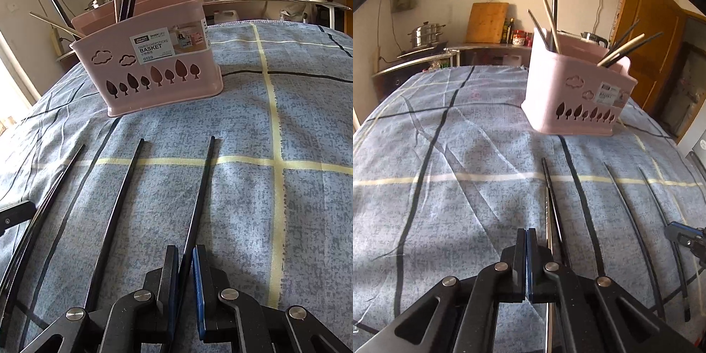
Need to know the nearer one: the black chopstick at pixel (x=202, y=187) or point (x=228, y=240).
point (x=228, y=240)
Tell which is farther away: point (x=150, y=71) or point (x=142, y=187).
point (x=150, y=71)
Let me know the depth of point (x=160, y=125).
roughly 8.4 inches
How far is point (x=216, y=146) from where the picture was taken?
roughly 6.8 inches
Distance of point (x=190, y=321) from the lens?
roughly 3.8 inches
